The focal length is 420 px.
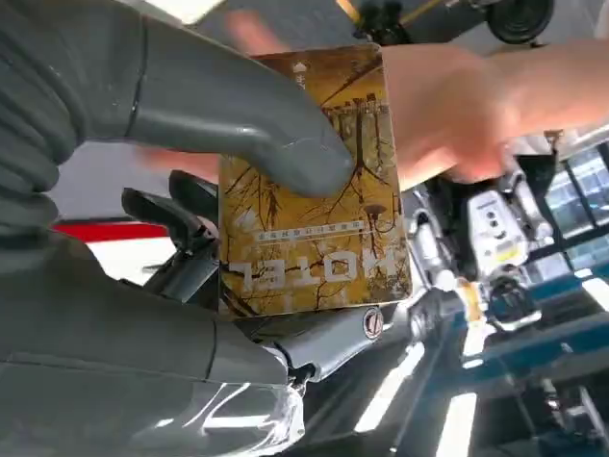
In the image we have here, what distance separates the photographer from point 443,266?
1819mm

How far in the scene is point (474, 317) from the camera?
185.3 centimetres

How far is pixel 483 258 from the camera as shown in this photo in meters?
1.761

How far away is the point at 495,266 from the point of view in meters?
1.763

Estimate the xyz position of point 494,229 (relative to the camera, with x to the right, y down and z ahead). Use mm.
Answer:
(841, 4, 1776)

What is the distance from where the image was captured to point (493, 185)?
1.854 m

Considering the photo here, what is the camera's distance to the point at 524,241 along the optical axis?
5.837 feet

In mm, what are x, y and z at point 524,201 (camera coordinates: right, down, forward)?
(1068, -131, 1925)

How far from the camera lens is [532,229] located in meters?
1.896

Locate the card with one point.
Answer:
(320, 219)

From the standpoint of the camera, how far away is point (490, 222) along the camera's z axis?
70.16 inches
